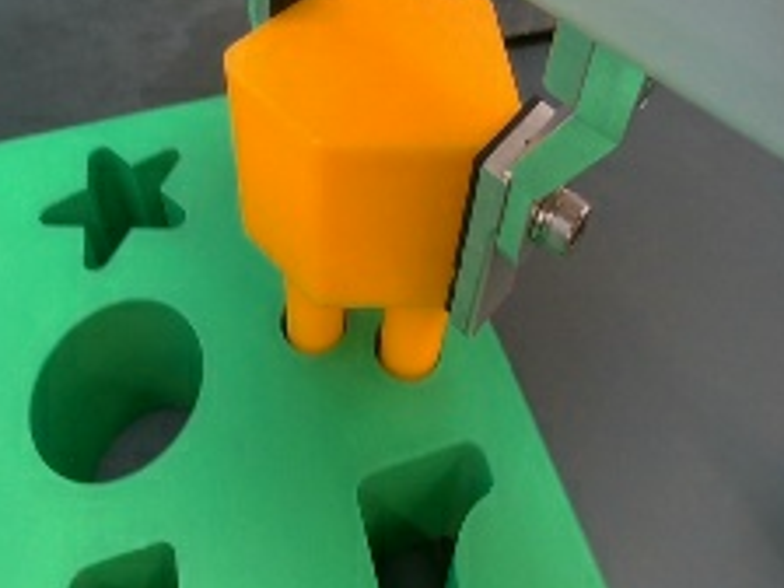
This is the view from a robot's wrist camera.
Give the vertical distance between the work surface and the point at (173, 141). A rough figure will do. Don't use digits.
Five centimetres

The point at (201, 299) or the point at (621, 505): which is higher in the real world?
The point at (201, 299)

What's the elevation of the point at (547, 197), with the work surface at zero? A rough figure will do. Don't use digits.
Twelve centimetres

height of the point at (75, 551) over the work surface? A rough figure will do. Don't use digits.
Five centimetres

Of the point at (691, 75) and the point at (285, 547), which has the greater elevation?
The point at (691, 75)

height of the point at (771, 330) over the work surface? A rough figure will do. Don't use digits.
Zero centimetres

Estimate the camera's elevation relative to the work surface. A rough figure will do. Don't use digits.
Nineteen centimetres

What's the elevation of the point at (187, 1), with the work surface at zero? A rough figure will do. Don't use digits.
Four centimetres

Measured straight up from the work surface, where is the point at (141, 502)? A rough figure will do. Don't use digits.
Five centimetres

